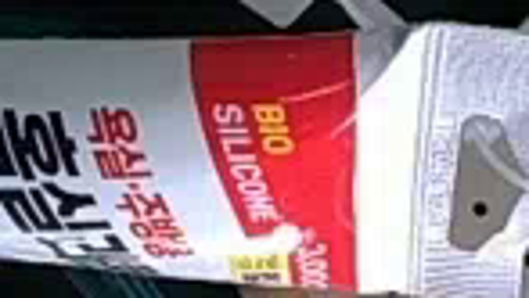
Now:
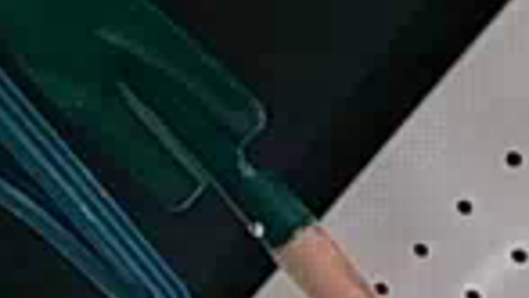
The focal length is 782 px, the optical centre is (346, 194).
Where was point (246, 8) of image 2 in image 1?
hidden
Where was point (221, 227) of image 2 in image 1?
hidden
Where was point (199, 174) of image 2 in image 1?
moved
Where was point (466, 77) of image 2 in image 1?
hidden
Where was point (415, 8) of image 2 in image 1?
hidden
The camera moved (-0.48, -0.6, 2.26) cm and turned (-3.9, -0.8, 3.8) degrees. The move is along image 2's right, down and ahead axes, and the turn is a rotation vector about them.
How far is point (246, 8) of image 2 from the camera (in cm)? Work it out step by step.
Match in image 1: hidden, so can't triangulate
Depth ≈ 33.6 cm
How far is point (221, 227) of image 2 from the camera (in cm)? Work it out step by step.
Match in image 1: hidden, so can't triangulate
Depth ≈ 38.7 cm
